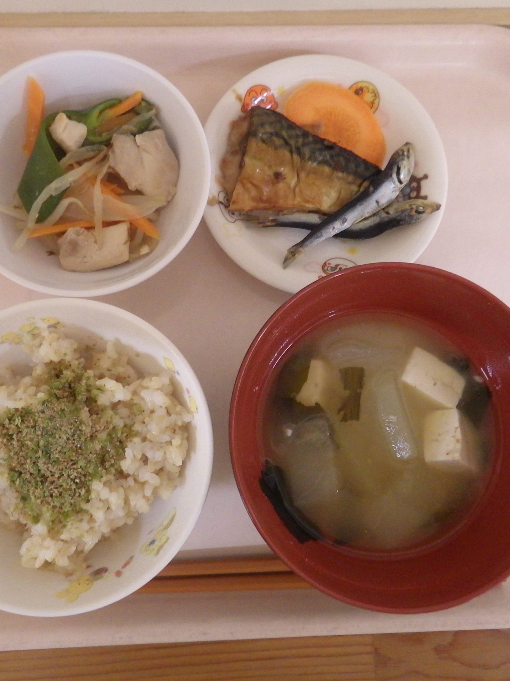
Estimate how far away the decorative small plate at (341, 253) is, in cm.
31.7
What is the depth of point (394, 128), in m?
0.31
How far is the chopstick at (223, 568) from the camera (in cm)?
29.4
